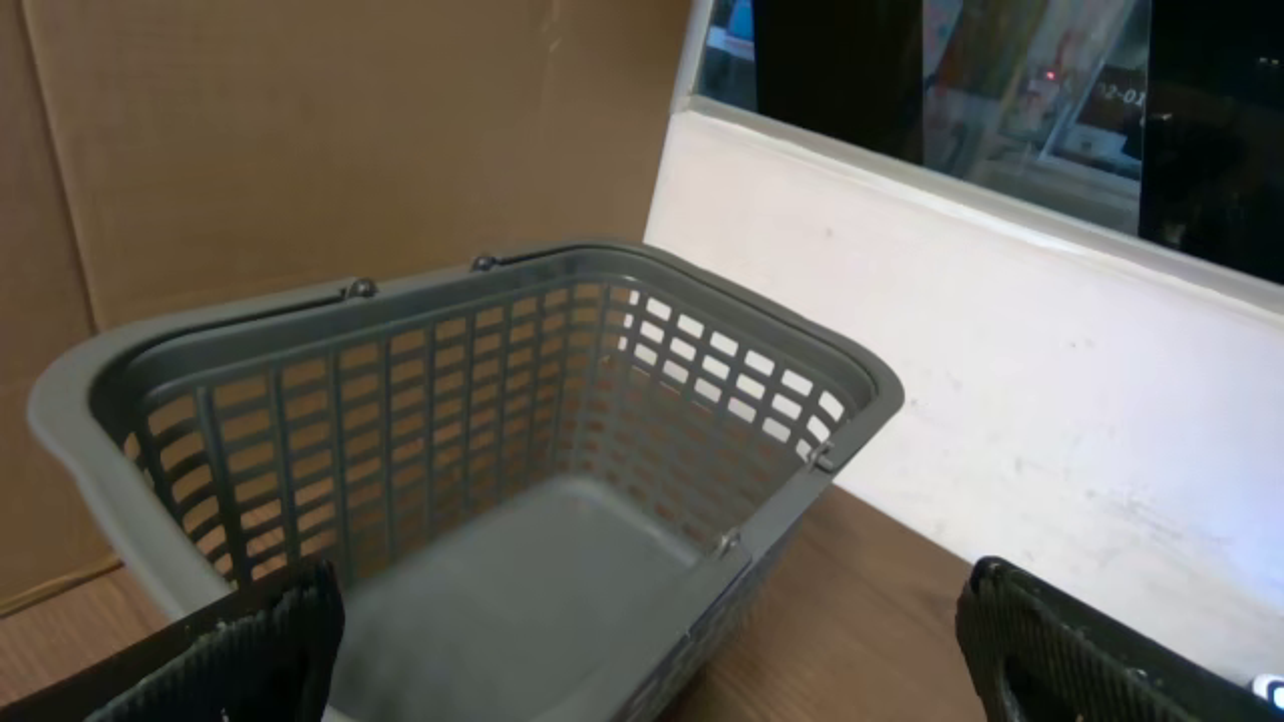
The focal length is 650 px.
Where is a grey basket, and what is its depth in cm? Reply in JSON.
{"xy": [546, 430], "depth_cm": 62.3}
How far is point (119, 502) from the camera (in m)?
0.234
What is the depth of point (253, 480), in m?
0.394
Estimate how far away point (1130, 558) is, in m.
0.637
